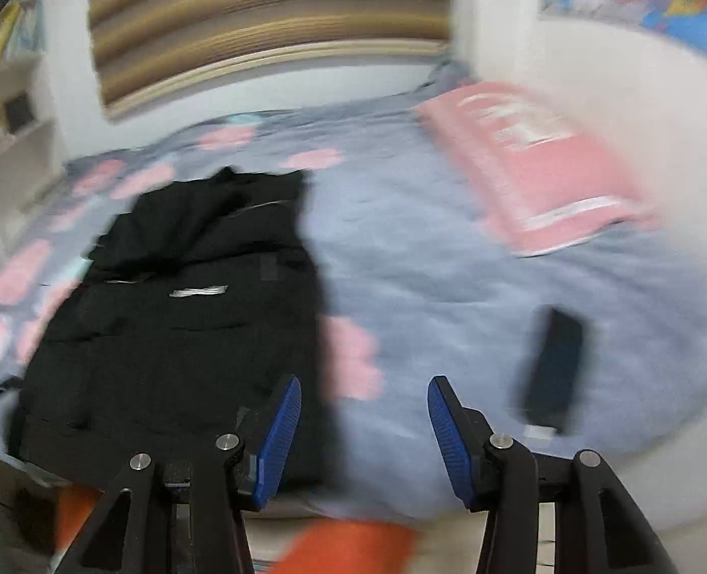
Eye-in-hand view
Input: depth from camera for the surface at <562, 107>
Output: 24.5 inches.
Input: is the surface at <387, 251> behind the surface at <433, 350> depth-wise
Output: Yep.
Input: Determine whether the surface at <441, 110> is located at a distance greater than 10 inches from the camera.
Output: Yep.
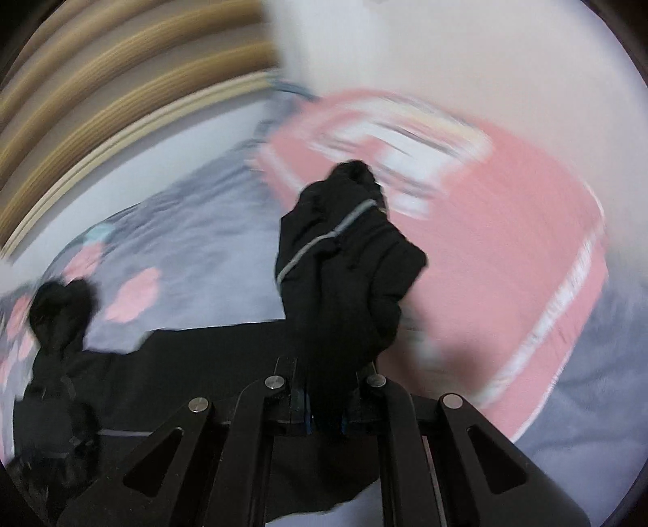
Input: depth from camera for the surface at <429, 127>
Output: 11.0 inches.
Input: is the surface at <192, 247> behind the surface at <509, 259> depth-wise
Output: Yep.
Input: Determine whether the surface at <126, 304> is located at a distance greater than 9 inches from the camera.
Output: Yep.
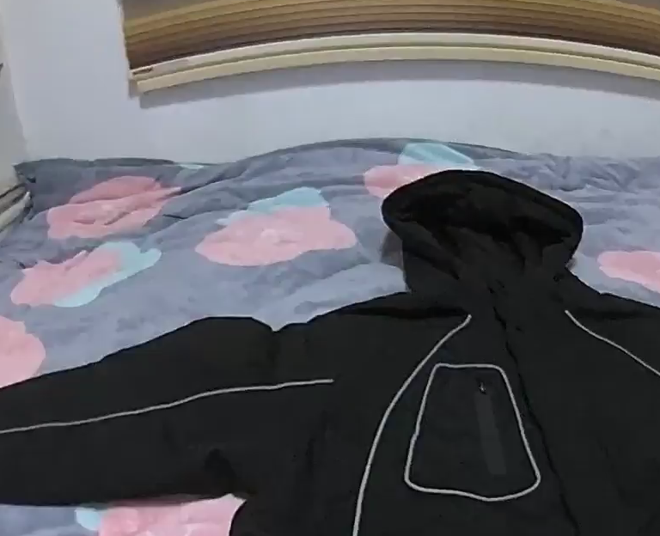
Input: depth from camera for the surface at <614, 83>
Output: 38.5 inches.
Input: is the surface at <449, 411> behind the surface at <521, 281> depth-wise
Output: Nope.
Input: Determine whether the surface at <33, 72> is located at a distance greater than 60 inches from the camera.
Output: Nope.
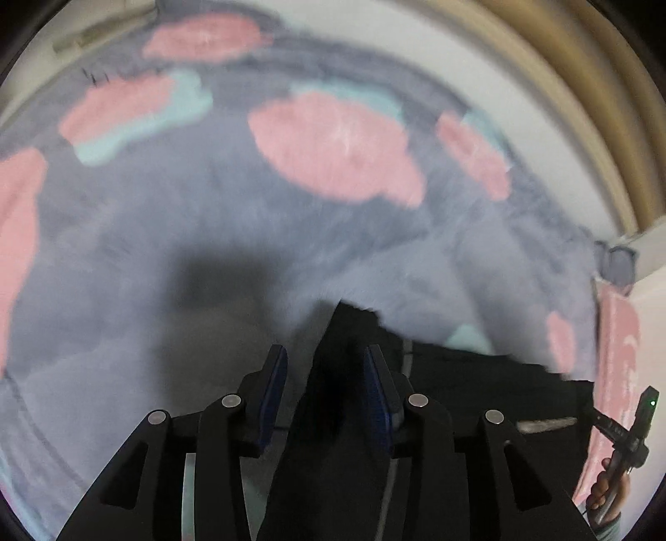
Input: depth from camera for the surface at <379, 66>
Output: 14.7 inches.
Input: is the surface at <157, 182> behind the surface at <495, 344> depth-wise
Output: Nope.
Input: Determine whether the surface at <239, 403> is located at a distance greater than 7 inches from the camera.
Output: Nope.
